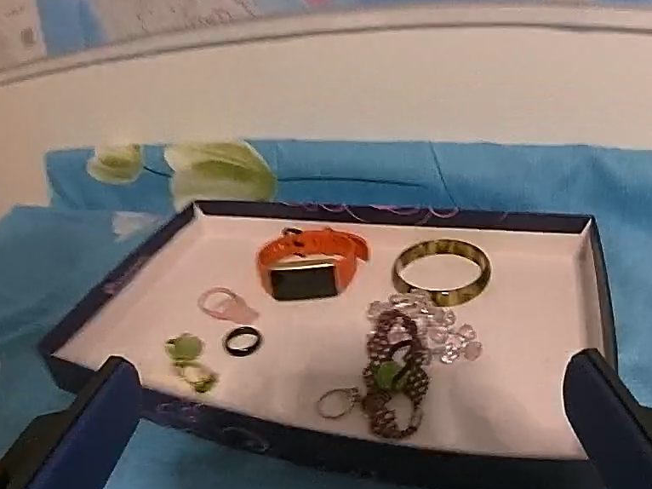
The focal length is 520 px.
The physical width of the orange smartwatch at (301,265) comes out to 62 millimetres.
